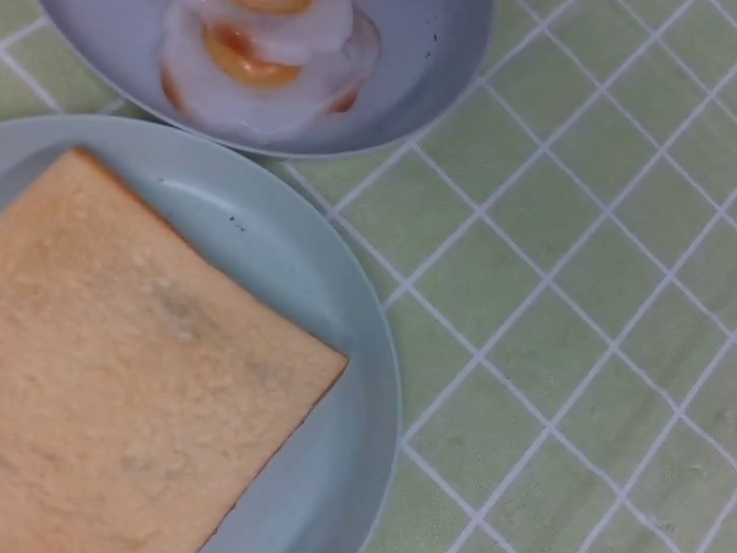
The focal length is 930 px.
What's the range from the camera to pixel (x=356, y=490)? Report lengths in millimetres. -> 314 mm
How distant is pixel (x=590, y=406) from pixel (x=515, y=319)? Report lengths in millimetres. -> 46 mm
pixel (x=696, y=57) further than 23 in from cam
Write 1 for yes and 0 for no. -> 0
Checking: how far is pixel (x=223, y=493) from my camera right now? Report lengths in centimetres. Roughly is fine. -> 29 cm
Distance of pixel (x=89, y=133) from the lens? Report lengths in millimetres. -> 323 mm
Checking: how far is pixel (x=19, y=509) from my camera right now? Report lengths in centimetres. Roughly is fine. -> 27 cm
